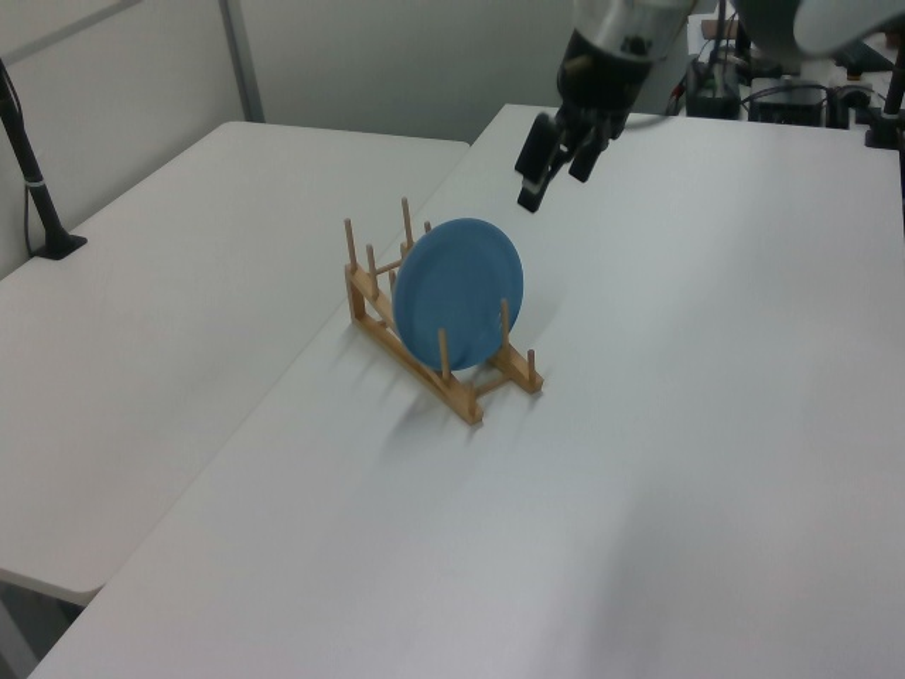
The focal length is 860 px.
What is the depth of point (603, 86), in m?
0.727
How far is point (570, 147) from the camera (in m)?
0.777
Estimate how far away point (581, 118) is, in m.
0.756
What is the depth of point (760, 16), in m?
0.617
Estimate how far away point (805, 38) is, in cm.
61.3
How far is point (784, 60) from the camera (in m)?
0.645
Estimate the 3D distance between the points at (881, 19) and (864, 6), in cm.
2.9
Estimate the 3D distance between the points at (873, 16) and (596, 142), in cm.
27.9
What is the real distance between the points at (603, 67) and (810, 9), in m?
0.171
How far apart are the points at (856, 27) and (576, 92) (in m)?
0.221
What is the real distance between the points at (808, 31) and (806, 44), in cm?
1.1
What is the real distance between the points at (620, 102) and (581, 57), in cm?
5.1
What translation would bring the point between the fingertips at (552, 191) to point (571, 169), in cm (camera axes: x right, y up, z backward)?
2.3, 2.8, -2.6
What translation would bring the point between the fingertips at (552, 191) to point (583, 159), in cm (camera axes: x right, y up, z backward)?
3.3, 3.5, -1.2
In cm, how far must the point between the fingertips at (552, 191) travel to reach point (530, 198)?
6.0
